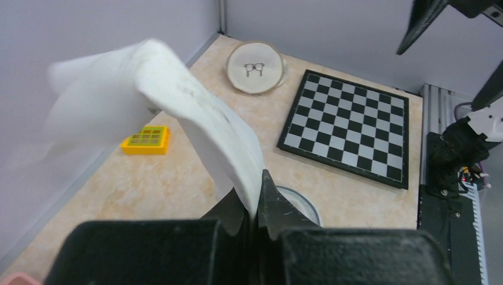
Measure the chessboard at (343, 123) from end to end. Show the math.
Actual size ~ 31.4 cm
Endpoints: (292, 107), (407, 144)
Size in pixels = sqrt((407 - 292)**2 + (144 - 107)**2) = 121 px
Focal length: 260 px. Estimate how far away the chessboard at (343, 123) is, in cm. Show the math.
Distance = focal length * actual size / size in pixels = 260 * 31.4 / 121 = 67.5 cm
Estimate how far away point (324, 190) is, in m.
0.59
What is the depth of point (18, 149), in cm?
43.5
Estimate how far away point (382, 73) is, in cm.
86.3
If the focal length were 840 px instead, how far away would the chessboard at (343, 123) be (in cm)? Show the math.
Distance = focal length * actual size / size in pixels = 840 * 31.4 / 121 = 218.0 cm
